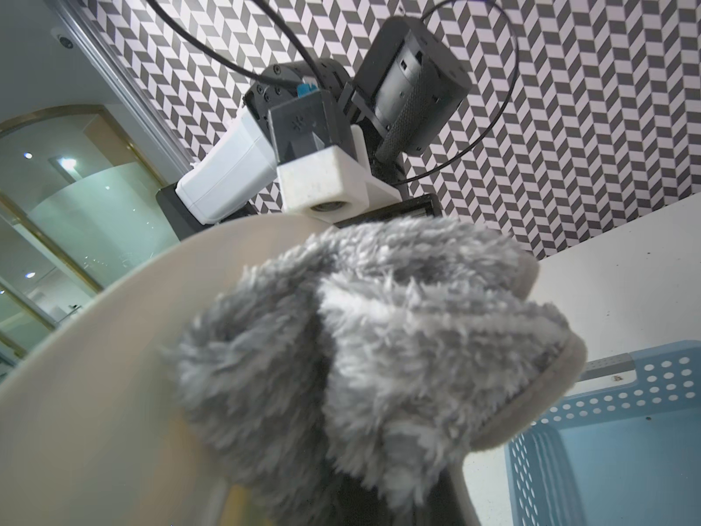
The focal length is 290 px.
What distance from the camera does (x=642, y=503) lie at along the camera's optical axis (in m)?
0.239

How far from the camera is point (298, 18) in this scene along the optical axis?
50.4cm

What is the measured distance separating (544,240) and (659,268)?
0.213 m

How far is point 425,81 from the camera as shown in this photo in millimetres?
183

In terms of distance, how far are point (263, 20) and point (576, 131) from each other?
0.572 m

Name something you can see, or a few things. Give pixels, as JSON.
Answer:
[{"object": "fluffy grey cloth", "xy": [375, 342]}]

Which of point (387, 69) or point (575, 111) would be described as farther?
point (575, 111)

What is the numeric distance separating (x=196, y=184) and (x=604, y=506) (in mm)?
520

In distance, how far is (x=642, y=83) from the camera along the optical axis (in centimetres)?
45.4

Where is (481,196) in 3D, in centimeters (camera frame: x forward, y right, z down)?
(61.4, 28.6, -13.3)

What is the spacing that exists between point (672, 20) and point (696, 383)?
50.6 cm

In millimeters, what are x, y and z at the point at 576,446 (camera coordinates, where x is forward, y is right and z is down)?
(300, 250, 189)

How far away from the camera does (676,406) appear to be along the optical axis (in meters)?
0.272

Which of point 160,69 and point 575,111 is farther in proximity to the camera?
point 160,69

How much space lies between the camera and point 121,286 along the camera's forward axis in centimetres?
7.1

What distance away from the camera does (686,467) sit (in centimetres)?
23.9

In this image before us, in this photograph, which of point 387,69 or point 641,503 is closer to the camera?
point 387,69

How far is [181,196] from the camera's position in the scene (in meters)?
0.376
